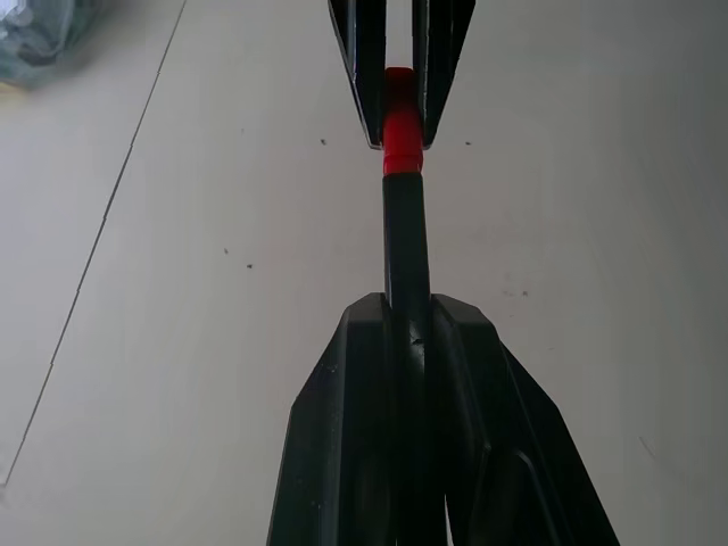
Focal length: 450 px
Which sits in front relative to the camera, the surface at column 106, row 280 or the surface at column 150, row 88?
The surface at column 106, row 280, I think.
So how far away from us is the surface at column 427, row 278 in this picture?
It's roughly 9.0 centimetres from the lens.
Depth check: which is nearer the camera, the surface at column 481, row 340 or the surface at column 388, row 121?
The nearer one is the surface at column 481, row 340.
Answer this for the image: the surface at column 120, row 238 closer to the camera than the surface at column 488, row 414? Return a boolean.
false
